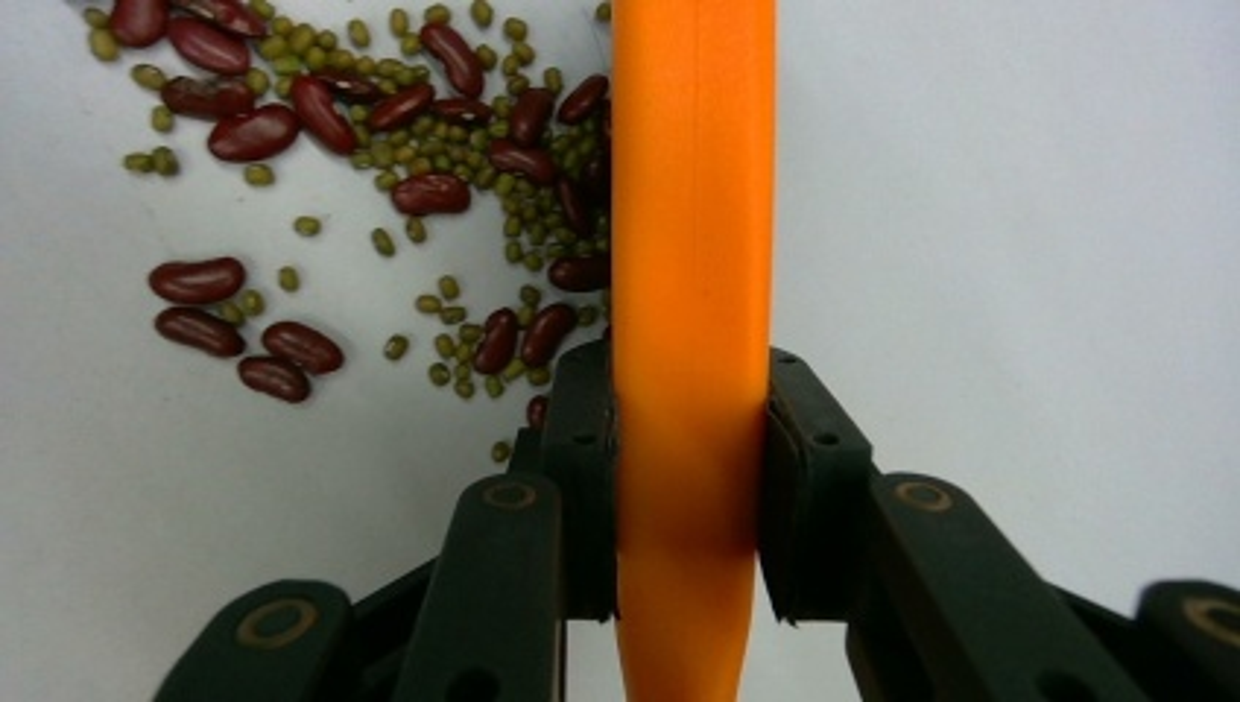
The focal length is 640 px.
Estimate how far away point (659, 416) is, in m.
0.08
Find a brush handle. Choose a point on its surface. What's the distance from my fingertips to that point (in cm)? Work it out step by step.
Where the fingertips would meet: pixel (669, 387), depth ≈ 11.2 cm
Brush handle: pixel (691, 293), depth ≈ 7.9 cm
Ahead = object depth - fingertip depth = 7.9 - 11.2 = -3.3 cm
Right of the fingertips ≈ 0.0 cm
Down from the fingertips ≈ -1.4 cm
Distance = sqrt(ahead^2 + right^2 + down^2) = sqrt((-3.3)^2 + 0.0^2 + (-1.4)^2) = 3.6 cm
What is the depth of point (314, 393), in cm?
13.2
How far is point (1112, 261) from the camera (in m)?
0.22
